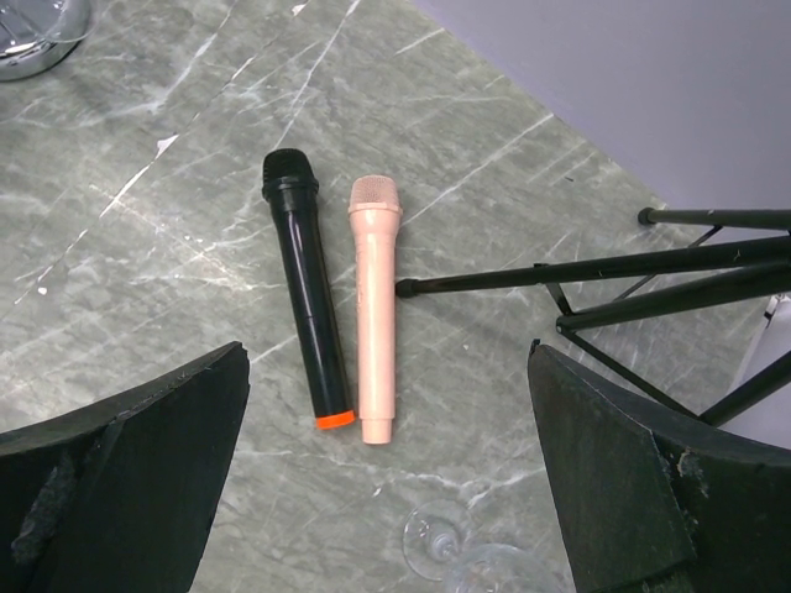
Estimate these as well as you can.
Forward gap along the approach axis between gripper tips and the peach-coloured microphone at pixel (375, 210)? (Unit: m) Round it. -> 0.24
Forward gap along the approach axis between gripper tips and the black microphone at pixel (289, 192)? (Unit: m) Round it. -> 0.25
On which side, left or right, of the fingers is the peach-coloured microphone at pixel (375, 210)? -> left
